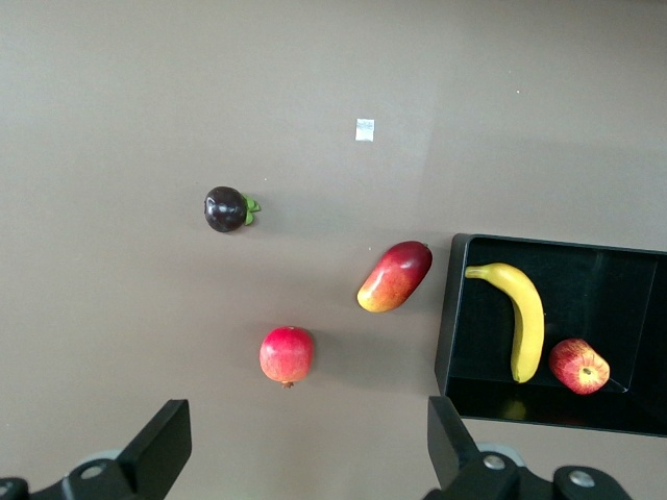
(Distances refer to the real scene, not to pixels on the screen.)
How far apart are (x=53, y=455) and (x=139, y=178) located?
0.48 m

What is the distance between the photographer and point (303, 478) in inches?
25.83

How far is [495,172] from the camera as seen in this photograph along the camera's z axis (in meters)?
0.57

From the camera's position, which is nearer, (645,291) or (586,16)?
(586,16)

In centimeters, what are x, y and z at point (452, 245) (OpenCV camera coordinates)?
(16.7, -1.3, 58.0)

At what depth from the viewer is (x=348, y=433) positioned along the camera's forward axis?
2.101ft

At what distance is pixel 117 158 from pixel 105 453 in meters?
0.48

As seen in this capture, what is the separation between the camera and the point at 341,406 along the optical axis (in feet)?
2.08

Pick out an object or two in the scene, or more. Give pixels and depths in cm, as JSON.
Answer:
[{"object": "apple", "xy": [578, 365], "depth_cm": 54.9}, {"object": "banana", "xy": [521, 318], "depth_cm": 56.5}, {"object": "box", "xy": [624, 292], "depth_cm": 59.3}]

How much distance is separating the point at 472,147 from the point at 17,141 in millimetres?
652

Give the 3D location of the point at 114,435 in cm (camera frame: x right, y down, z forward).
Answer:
(-36.3, 29.6, 65.3)

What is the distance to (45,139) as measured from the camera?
1.893 ft

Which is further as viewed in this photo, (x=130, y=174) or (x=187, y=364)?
(x=187, y=364)

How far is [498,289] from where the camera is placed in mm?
597

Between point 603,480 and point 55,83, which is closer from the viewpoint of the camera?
point 603,480

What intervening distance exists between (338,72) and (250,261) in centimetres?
29.5

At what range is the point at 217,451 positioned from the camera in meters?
0.65

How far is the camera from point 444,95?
55.2cm
